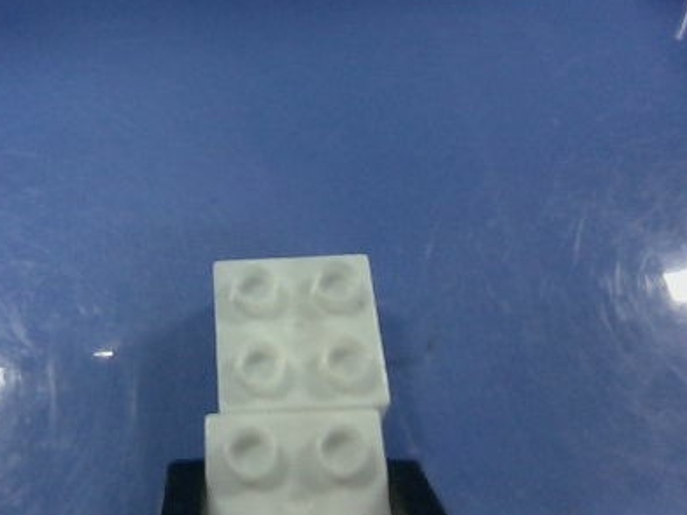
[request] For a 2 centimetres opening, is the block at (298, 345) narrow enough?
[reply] no
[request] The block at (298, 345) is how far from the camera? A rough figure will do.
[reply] The depth is 16 centimetres.
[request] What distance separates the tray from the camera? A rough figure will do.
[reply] Around 22 centimetres.
